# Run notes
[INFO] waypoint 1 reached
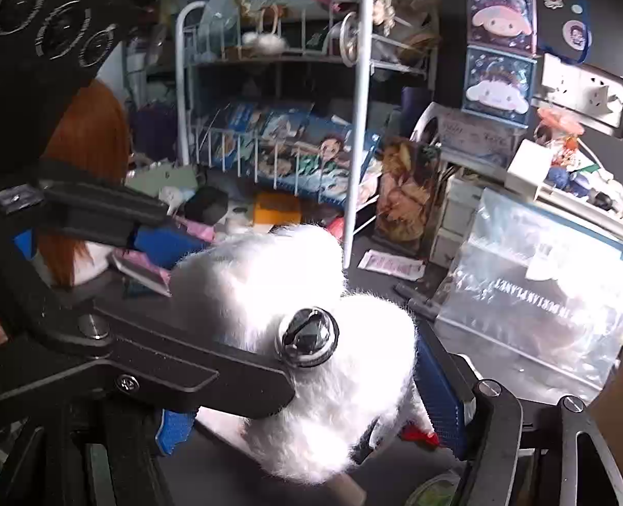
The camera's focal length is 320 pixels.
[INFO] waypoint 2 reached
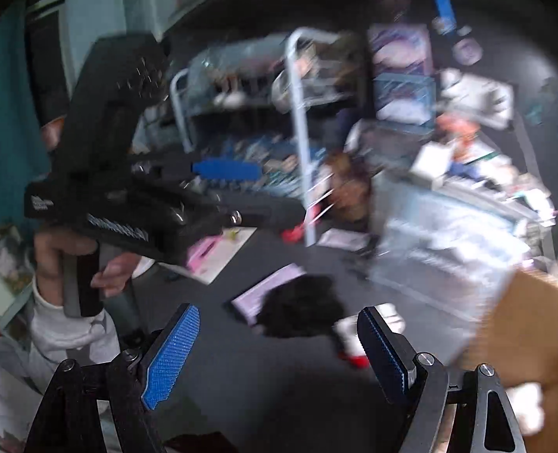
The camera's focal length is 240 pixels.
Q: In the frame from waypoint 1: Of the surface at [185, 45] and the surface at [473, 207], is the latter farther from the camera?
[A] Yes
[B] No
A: B
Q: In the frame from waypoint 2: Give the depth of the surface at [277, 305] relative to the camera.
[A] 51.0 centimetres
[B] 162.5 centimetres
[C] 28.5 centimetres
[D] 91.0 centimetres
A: C
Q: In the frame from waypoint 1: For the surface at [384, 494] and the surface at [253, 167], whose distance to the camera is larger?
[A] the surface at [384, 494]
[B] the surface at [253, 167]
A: B
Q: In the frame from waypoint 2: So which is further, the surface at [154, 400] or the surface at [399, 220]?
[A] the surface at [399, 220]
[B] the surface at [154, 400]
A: A
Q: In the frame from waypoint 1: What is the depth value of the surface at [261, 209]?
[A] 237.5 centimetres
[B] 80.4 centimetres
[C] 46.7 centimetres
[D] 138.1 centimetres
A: C
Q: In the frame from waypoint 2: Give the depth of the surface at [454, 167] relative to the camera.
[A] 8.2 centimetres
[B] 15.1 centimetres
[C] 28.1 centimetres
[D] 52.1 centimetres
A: C
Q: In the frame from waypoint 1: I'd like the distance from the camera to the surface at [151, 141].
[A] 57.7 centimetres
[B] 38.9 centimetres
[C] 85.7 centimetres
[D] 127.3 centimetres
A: A
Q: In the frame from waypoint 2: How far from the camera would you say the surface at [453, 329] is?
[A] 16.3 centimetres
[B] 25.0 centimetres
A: B
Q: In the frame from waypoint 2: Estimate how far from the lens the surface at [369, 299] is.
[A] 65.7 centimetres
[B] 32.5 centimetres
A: B
